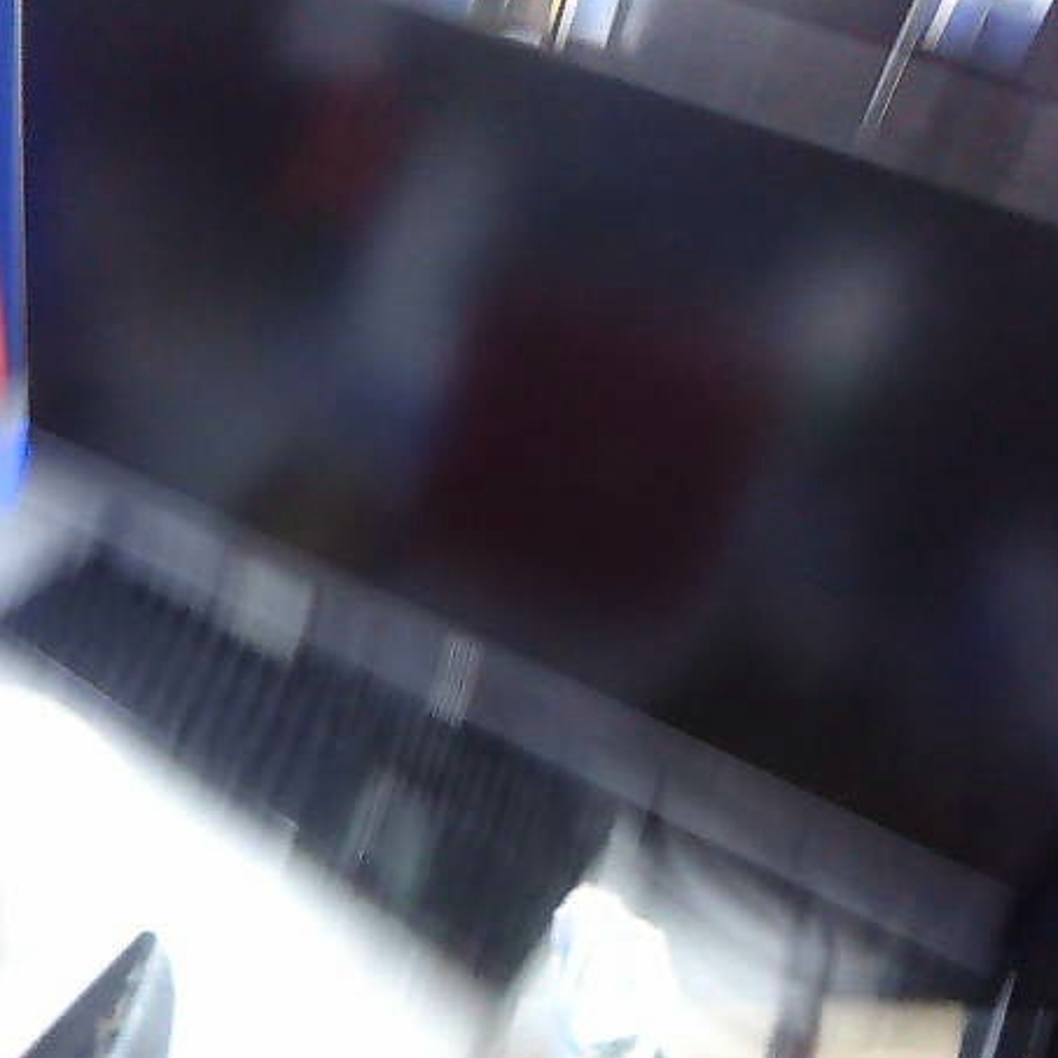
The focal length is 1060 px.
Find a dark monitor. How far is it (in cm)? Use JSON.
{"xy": [792, 442], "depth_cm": 46.4}
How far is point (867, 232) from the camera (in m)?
0.417
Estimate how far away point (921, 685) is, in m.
0.493
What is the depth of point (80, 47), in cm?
51.4
